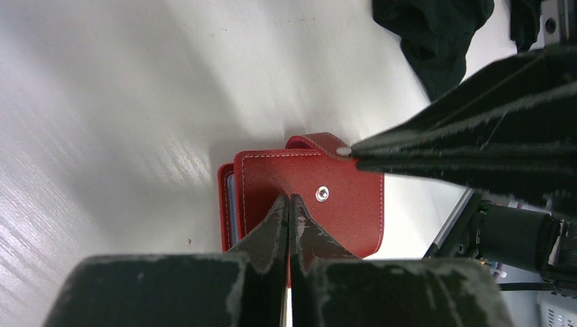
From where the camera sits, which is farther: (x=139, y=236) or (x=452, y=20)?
(x=452, y=20)

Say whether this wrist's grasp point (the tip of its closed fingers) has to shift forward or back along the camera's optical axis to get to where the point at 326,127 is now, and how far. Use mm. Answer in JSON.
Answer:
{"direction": "forward", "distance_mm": 43}

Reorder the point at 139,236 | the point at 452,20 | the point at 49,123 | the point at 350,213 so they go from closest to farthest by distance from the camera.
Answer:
the point at 49,123 → the point at 139,236 → the point at 350,213 → the point at 452,20

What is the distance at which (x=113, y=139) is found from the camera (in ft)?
0.390

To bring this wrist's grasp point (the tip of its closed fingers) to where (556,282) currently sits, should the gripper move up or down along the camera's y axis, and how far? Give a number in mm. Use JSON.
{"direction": "down", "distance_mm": 86}

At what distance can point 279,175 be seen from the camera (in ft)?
0.488

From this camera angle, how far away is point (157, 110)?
0.421 feet

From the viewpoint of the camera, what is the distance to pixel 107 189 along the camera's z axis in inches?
4.69

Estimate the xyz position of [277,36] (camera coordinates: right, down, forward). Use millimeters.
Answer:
(-9, -71, 164)

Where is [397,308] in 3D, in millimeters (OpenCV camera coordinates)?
(11, 15, 30)

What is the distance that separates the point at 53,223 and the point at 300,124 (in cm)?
12.6

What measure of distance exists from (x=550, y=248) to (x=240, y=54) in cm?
32.0

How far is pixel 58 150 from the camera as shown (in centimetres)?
10.8

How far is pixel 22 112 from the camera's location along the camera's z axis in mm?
102

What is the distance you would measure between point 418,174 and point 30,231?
0.480ft

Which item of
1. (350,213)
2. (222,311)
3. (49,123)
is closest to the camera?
(222,311)

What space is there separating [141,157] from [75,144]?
24 millimetres

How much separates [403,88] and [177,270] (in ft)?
0.804

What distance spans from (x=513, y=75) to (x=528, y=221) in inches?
9.98

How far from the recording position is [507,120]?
0.286 feet

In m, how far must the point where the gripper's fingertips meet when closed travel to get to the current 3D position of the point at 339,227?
0.044

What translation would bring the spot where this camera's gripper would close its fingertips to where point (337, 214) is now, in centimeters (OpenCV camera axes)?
(2.8, 1.1, 2.4)

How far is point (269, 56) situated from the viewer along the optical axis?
0.162 meters

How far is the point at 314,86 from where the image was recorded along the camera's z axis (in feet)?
0.602

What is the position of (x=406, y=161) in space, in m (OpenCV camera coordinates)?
(0.046, -0.001, 0.118)

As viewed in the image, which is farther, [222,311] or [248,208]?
[248,208]

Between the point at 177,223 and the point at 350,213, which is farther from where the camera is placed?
the point at 350,213
